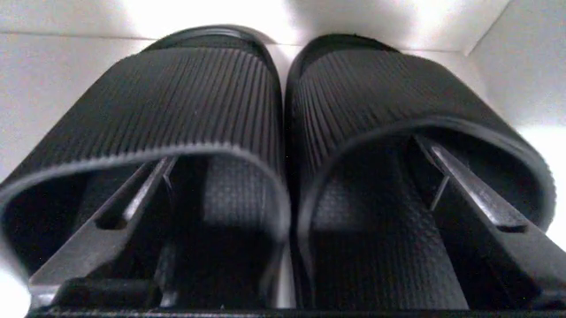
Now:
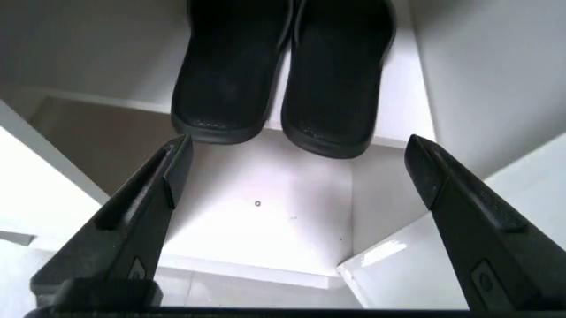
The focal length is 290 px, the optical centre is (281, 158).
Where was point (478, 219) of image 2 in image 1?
on the gripper
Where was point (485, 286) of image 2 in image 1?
on the gripper
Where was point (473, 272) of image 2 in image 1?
on the gripper
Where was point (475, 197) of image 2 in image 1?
on the gripper
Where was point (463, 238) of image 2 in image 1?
on the gripper
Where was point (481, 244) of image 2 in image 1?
on the gripper
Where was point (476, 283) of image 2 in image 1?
on the gripper
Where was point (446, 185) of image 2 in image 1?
on the gripper
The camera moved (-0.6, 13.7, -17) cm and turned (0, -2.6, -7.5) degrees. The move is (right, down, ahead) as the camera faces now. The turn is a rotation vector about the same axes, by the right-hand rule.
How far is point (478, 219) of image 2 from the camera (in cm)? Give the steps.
Match in image 1: it moves with the camera, so can't triangulate
Estimated depth ≈ 9.1 cm
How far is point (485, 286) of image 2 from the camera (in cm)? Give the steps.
Match in image 1: it moves with the camera, so can't triangulate
Estimated depth ≈ 8.5 cm
